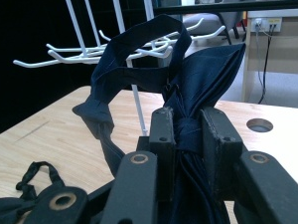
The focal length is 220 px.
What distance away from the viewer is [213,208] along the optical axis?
0.08m

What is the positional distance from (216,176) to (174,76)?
73 millimetres

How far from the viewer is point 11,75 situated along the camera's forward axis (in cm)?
113.0

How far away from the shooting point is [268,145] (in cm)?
35.5

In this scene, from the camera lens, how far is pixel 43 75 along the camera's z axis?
128.0 cm

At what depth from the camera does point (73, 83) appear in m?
1.47

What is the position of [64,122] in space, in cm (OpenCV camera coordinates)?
(-20.2, 2.4, 53.9)

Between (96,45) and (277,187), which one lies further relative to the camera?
(96,45)

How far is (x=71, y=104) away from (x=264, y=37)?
1.20 metres

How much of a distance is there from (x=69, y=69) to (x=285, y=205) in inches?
59.02

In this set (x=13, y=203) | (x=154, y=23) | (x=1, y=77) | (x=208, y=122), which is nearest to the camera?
(x=208, y=122)

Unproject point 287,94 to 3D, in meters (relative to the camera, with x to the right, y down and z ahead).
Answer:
(1.144, -0.140, 1.675)

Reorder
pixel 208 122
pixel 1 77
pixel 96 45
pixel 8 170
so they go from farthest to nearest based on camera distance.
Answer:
pixel 96 45
pixel 1 77
pixel 8 170
pixel 208 122

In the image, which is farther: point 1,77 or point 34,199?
point 1,77

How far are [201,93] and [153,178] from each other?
0.06 metres

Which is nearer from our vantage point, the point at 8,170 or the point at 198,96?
the point at 198,96

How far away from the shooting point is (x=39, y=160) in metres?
0.43

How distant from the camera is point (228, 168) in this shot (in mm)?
75

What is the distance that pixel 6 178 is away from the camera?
0.40 metres

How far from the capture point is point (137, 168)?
6.6 cm

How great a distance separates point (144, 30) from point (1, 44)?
46.58 inches

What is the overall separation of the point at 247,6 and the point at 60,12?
1024 mm

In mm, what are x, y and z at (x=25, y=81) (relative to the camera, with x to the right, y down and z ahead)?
(-643, -156, 1195)
